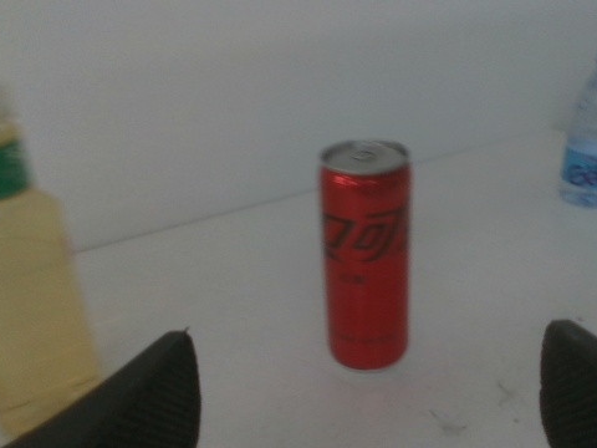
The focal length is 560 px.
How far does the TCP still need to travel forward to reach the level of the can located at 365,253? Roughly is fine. 193 millimetres more.
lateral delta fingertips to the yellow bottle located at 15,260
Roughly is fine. My estimate is 177 millimetres to the left.
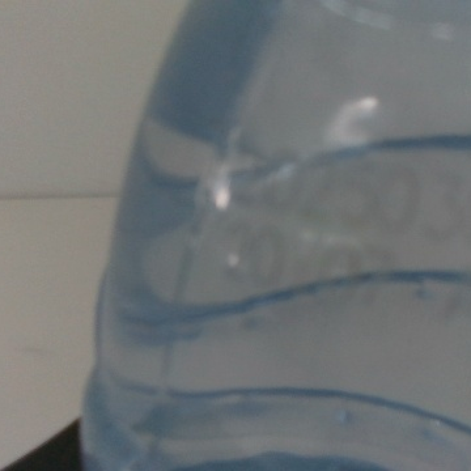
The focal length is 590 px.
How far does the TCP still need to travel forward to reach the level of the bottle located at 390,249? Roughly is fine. 137 millimetres more.
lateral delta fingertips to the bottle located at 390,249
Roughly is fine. My estimate is 34 millimetres to the right.
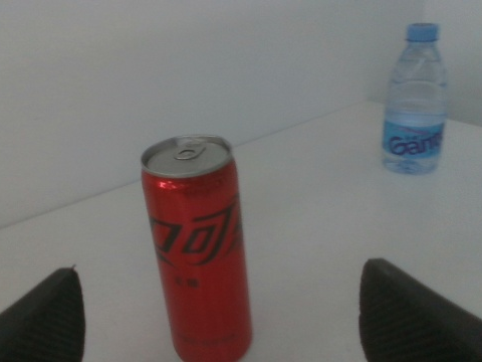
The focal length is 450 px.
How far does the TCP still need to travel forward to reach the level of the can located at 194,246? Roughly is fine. 120 millimetres more.
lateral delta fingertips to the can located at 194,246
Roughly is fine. My estimate is 11 millimetres to the left.
